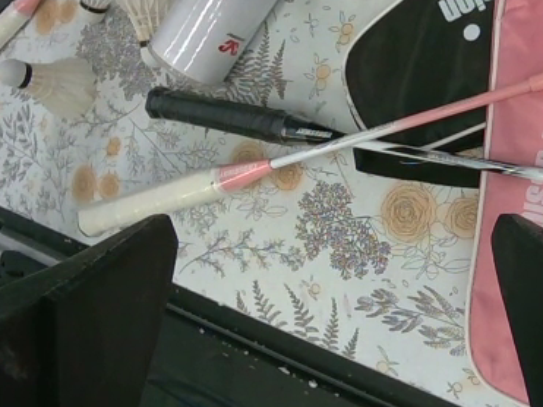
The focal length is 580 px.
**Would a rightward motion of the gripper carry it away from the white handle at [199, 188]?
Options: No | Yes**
Yes

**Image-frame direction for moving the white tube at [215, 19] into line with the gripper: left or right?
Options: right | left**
right

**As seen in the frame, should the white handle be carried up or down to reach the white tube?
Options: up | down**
up

